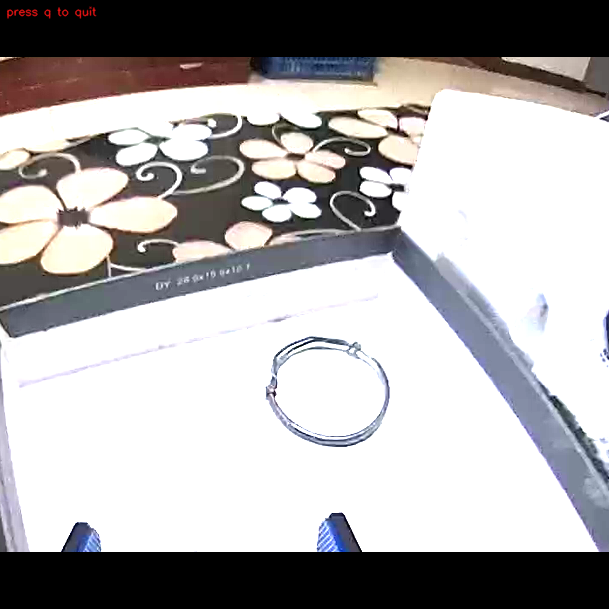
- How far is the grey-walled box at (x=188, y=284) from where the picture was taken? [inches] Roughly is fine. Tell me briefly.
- Maybe 7 inches.
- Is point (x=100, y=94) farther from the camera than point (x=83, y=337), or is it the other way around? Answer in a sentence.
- Point (x=100, y=94) lies farther out.
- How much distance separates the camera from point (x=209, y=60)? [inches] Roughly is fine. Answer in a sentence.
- It's about 59 inches away.
